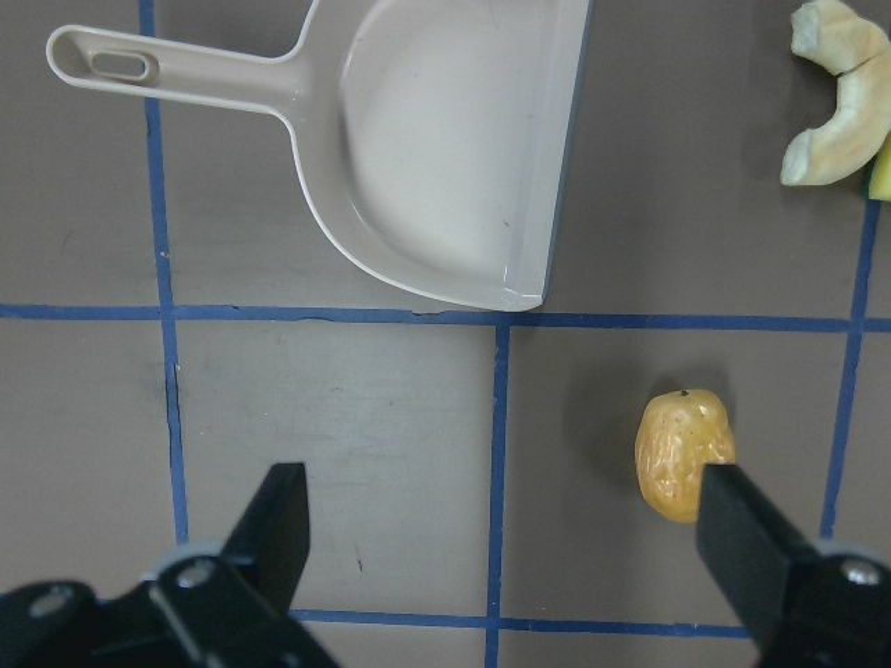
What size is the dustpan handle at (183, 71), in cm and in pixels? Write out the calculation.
True span ≈ 15.9 cm
Opposite edges: (47, 51), (302, 89)
Span in pixels = sqrt((302 - 47)^2 + (89 - 51)^2) = 258 px
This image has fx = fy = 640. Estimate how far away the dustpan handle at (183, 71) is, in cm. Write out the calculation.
Distance = focal length * true span / span in pixels = 640 * 15.9 / 258 = 39.4 cm
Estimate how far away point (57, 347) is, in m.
0.46
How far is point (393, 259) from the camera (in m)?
0.45
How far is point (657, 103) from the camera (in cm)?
42.7
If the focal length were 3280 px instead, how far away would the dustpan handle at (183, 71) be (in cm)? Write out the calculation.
Distance = focal length * true span / span in pixels = 3280 * 15.9 / 258 = 202.1 cm
